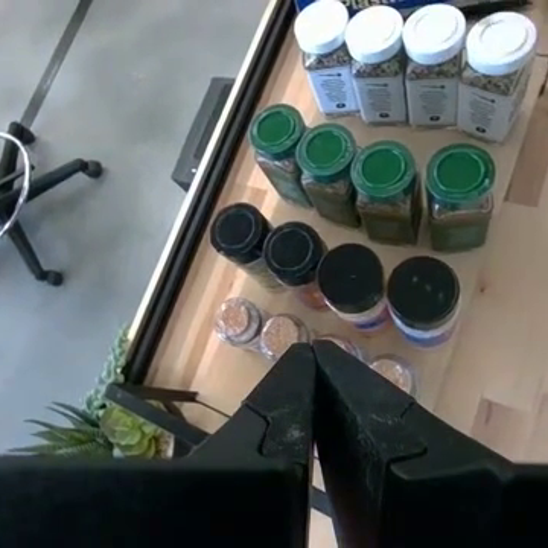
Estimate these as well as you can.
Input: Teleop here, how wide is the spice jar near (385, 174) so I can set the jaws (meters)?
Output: 0.042 m.
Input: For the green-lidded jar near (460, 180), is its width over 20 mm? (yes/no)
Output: Yes.
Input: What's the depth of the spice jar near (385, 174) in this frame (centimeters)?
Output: 34.3 cm.
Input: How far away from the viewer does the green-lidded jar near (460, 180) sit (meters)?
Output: 0.325 m.
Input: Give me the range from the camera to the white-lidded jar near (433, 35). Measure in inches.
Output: 14.3 in.
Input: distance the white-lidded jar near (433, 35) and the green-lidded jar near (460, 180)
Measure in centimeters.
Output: 12.2 cm.
